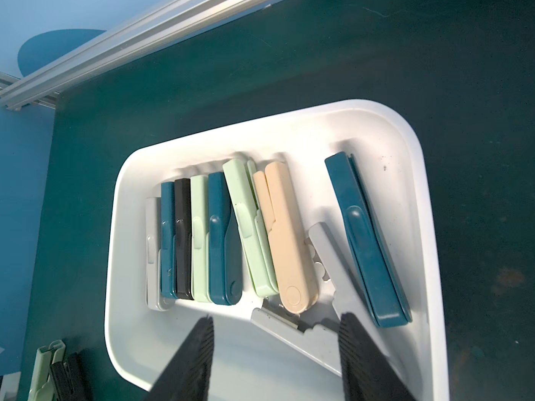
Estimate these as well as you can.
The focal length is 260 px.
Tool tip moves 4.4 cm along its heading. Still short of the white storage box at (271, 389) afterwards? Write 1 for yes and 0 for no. 1
